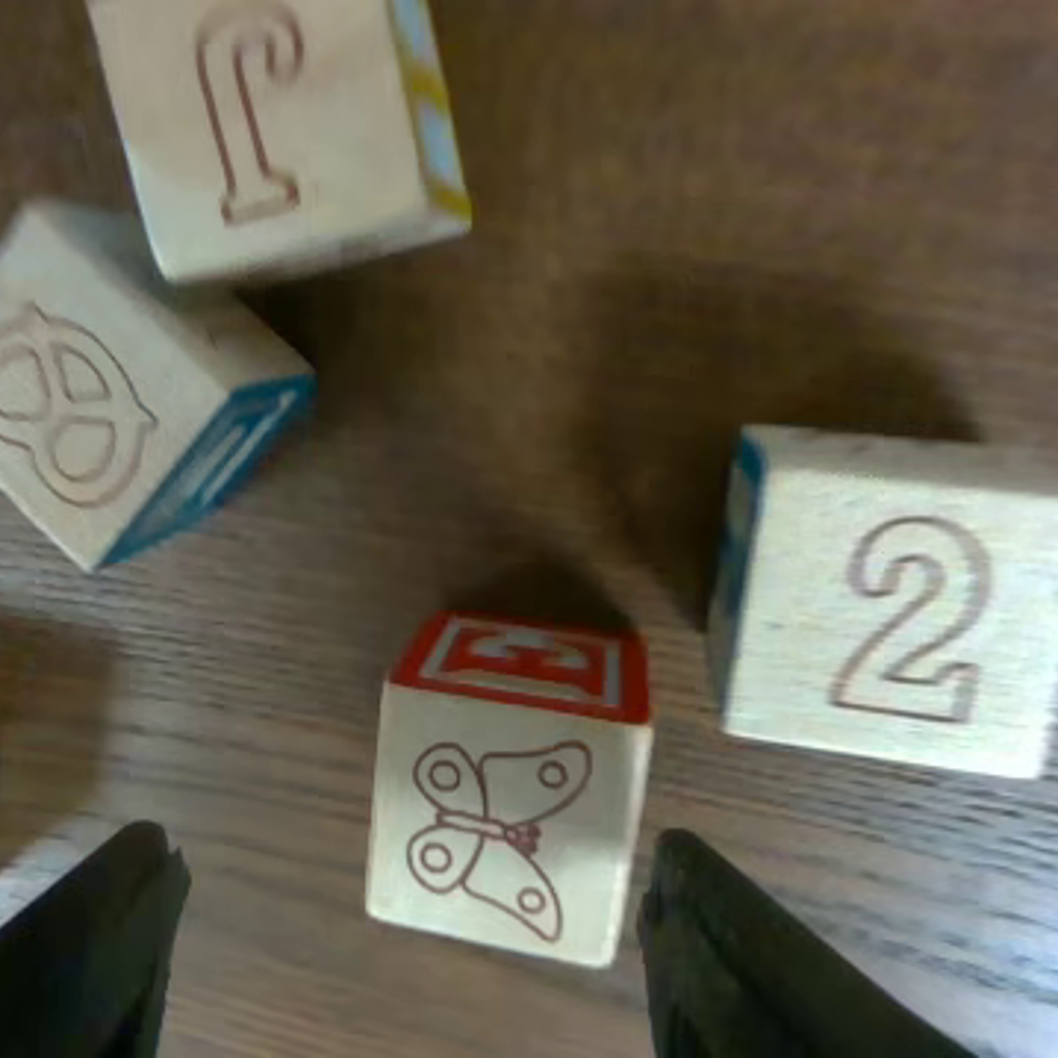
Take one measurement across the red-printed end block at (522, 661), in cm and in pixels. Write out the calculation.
Actual span: about 2.9 cm
Endpoints: (412, 644), (645, 681)
Apparent span = sqrt((645 - 412)^2 + (681 - 644)^2) = 236 px
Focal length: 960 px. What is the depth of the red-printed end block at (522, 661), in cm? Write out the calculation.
Distance from the camera = focal length * actual span / apparent span = 960 * 2.9 / 236 = 11.8 cm
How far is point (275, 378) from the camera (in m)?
0.114
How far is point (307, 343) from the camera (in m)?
0.132
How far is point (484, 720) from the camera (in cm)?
10.5
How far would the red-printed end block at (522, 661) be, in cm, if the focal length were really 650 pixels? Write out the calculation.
Distance from the camera = focal length * actual span / apparent span = 650 * 2.9 / 236 = 8.0 cm
